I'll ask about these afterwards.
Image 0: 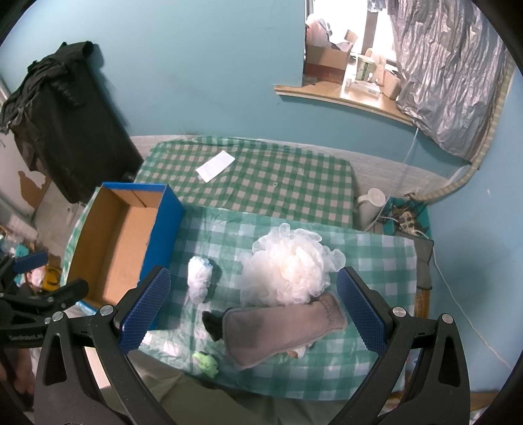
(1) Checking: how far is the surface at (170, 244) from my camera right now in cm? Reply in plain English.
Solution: Its depth is about 42.3 centimetres.
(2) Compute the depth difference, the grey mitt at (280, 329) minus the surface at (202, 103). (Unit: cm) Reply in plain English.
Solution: Something like -58.1 centimetres.
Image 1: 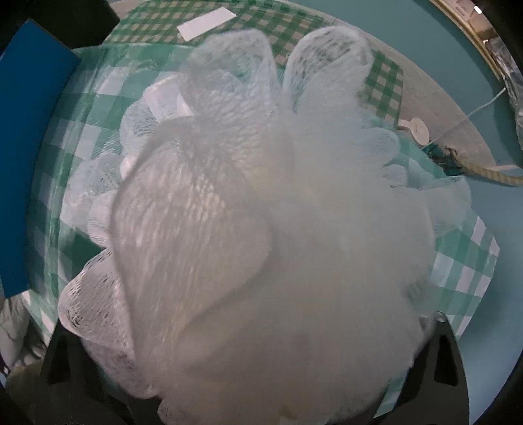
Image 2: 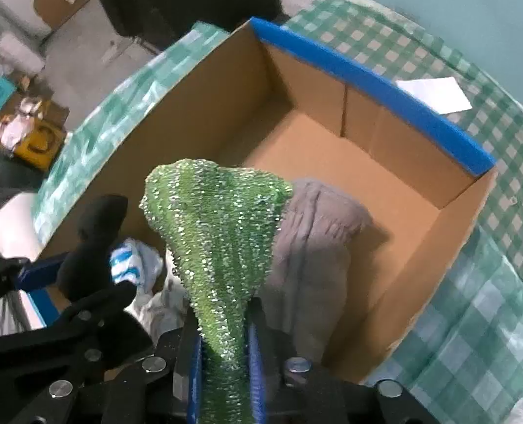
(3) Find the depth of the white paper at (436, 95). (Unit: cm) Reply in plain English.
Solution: Its depth is about 63.9 centimetres.
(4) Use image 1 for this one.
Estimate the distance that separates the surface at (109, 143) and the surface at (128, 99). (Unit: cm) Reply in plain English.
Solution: Just about 3.8 centimetres.
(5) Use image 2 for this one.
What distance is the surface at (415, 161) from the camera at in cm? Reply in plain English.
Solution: Its depth is about 22.9 centimetres.
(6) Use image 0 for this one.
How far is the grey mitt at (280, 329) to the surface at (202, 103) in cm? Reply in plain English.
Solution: Best guess: 95.1 centimetres.
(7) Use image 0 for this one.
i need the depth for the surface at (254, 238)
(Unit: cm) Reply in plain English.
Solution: Maybe 44.2 centimetres.
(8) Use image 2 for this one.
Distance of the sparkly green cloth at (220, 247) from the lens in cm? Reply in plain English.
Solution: That's 9.6 centimetres.
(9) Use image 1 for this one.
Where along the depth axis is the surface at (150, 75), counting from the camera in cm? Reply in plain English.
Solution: Depth: 11.9 centimetres.
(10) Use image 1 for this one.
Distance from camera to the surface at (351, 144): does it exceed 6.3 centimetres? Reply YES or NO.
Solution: YES
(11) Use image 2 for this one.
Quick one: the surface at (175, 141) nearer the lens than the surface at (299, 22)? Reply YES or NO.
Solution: YES
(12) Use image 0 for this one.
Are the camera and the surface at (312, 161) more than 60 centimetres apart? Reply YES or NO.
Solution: YES
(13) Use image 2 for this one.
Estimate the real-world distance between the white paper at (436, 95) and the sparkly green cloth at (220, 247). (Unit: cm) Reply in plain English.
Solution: Best guess: 77.8 centimetres.
